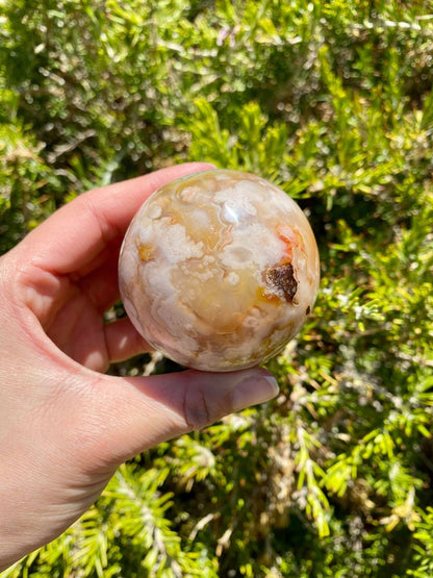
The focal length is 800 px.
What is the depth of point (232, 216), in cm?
27.0
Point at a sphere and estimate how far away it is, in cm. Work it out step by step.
Position in the image: (219, 270)
Edges: (160, 351), (277, 189)
Apparent span = sqrt((277 - 160)**2 + (351 - 189)**2) = 200 px
Physical span ~ 6.8 cm
Depth = focal length * physical span / apparent span = 800 * 6.8 / 200 = 27.2 cm
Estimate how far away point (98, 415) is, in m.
0.287
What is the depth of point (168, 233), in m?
0.271
